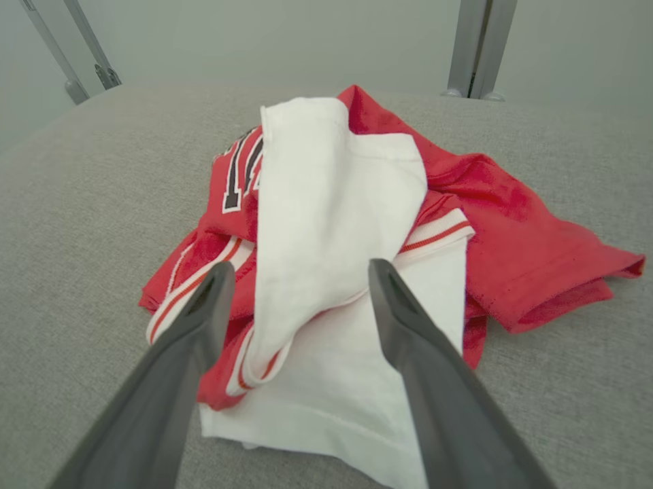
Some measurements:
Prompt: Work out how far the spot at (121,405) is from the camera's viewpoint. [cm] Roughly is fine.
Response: 6 centimetres

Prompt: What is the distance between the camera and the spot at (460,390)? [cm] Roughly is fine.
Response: 7 centimetres

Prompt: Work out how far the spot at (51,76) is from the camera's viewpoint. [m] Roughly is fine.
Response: 0.84 metres

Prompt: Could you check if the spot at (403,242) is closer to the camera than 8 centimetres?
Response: Nope

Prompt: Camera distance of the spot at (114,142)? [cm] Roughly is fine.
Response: 35 centimetres

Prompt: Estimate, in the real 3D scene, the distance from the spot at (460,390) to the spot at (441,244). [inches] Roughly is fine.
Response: 5 inches

